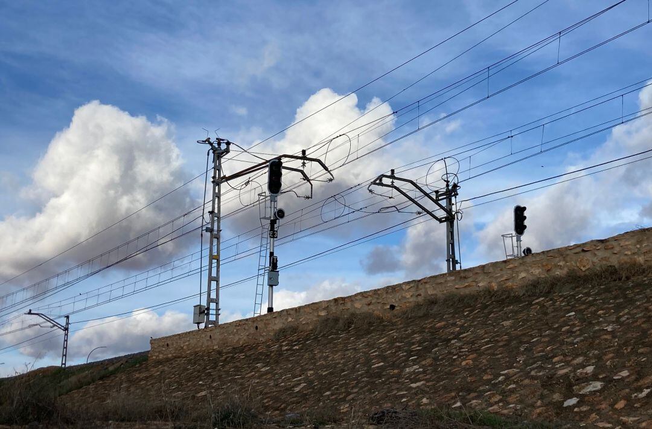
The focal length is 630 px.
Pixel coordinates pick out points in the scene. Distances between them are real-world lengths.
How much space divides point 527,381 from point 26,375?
9050 millimetres

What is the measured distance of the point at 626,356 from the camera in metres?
9.17

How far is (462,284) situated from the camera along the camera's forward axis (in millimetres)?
15523

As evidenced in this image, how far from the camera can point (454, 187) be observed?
1133 inches

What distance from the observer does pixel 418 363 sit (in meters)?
12.2

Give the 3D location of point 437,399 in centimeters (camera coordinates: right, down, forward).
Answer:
(176, 289, 991)

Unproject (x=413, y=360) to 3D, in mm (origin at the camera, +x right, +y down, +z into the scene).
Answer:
(1735, 2899, 12562)

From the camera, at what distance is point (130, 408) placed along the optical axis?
9.35 m

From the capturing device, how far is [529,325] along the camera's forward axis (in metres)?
12.0

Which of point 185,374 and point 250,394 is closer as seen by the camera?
point 250,394

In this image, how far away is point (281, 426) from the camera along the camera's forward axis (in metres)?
8.21

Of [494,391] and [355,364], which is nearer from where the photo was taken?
[494,391]

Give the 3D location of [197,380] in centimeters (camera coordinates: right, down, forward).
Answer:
(-374, 483, 1833)

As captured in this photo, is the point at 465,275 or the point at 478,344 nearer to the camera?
the point at 478,344

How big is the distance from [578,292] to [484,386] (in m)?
3.97

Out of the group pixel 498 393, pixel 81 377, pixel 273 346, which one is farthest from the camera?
pixel 81 377

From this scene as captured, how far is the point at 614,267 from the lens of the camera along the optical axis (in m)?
12.8

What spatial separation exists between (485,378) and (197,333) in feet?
50.2

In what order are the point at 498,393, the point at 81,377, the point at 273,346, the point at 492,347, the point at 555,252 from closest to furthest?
the point at 498,393 < the point at 492,347 < the point at 555,252 < the point at 273,346 < the point at 81,377

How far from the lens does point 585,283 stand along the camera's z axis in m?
12.9

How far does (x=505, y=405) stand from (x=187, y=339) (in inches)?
669

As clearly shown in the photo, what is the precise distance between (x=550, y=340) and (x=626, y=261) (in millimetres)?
3091

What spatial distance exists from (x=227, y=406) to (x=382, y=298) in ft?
30.5
